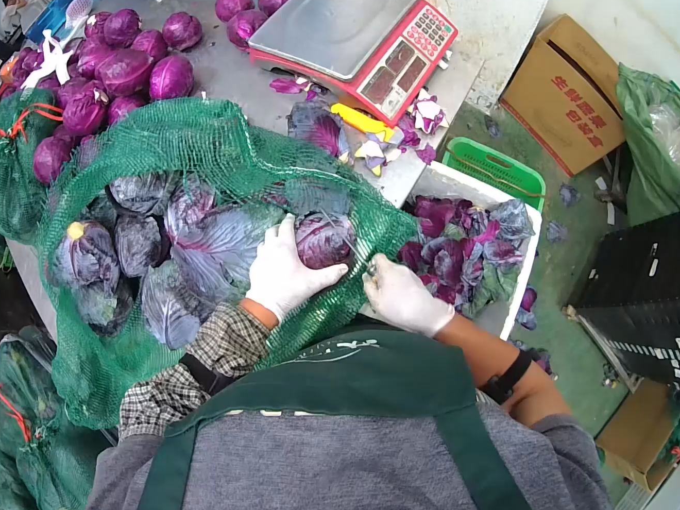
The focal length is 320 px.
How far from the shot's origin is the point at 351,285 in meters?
0.49

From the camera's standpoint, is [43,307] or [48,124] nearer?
[48,124]

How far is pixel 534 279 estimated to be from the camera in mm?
1256

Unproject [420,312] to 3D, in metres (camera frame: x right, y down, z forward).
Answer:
(0.101, 0.072, 0.382)

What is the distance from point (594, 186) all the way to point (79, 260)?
2075 mm

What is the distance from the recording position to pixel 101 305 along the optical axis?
0.43 m

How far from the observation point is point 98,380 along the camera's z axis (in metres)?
0.43

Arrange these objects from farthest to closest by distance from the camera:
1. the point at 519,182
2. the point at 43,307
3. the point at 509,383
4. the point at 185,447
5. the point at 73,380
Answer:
the point at 519,182, the point at 43,307, the point at 73,380, the point at 509,383, the point at 185,447

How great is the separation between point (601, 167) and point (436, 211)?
1.56m

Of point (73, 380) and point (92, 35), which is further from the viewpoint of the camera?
point (92, 35)

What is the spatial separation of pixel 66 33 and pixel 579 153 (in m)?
2.51

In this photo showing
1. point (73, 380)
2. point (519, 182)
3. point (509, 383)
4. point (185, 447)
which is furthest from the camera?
point (519, 182)

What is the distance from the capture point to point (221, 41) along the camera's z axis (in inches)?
23.41

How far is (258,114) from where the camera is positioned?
1.834 feet

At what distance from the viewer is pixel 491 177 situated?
42.15 inches

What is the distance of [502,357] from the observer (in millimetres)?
323

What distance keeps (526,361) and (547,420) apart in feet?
0.41

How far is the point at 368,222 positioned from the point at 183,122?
1.001 feet

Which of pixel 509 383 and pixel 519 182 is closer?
pixel 509 383

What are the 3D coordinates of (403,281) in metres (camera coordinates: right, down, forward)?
(0.082, 0.034, 0.401)

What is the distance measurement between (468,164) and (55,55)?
5.005 feet

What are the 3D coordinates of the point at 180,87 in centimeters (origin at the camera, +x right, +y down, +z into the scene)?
(-32.0, -34.3, 51.7)

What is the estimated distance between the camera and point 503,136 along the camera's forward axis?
4.447 ft
